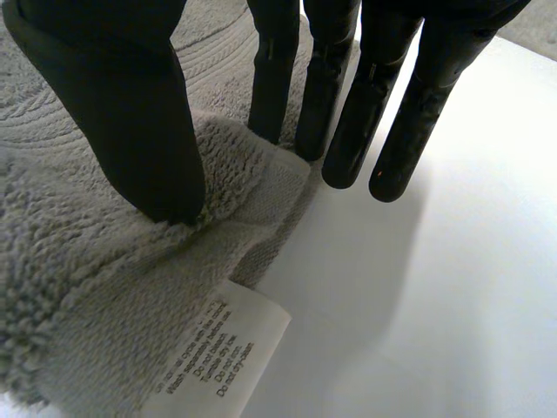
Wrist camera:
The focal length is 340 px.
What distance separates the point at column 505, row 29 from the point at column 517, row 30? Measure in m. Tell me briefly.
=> Around 0.015 m, point to point.
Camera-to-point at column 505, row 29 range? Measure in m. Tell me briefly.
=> 0.467 m from the camera.
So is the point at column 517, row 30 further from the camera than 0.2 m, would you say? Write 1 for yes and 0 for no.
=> 1
